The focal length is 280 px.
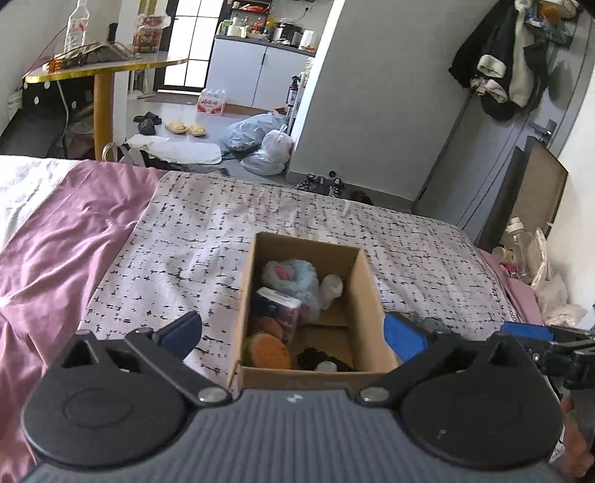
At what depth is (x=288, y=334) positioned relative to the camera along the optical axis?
0.317m

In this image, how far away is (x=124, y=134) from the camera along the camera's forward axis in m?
1.510

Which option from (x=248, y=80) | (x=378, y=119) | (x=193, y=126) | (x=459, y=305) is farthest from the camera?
(x=248, y=80)

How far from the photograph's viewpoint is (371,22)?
3.391ft

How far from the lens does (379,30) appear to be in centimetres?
105.9

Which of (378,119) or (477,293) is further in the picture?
(378,119)

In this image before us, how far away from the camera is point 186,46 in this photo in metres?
2.304

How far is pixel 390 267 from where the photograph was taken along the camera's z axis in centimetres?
55.1

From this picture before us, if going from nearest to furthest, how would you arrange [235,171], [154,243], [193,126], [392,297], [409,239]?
1. [154,243]
2. [392,297]
3. [409,239]
4. [235,171]
5. [193,126]

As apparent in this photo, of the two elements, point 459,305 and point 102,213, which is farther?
point 459,305

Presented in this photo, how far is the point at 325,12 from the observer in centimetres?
210.4

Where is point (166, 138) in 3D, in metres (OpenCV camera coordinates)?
(-0.904, -0.778, 1.708)

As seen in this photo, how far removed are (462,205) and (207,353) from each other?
5.184 ft

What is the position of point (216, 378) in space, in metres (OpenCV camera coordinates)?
(-0.090, 0.153, 0.290)

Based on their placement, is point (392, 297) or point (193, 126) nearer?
point (392, 297)

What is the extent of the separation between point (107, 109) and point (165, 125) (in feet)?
4.438

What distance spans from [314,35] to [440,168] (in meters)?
1.795

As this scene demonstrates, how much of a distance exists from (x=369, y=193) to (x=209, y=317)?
160.2 centimetres

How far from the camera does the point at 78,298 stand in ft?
1.016

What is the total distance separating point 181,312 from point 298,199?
39.3 cm

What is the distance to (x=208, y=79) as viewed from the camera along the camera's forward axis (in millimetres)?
2222

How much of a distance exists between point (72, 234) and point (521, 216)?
1290mm

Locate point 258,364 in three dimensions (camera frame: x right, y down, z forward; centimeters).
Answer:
(-3.9, 12.7, 28.1)
